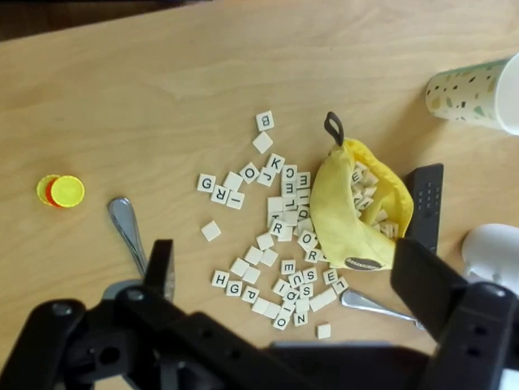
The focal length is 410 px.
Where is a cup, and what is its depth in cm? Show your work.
Position in the image: (499, 95)
Edge pixels: (487, 62), (508, 133)
Apparent span = √((508 − 487)² + (133 − 62)²) = 74 px
True span ≈ 7.8 cm
Distance = focal length × true span / apparent span = 410 × 7.8 / 74 = 43.2 cm
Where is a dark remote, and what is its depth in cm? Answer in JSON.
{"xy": [425, 179], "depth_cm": 51.3}
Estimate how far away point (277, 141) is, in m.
0.48
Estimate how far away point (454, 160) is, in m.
0.55
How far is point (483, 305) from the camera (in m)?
0.11
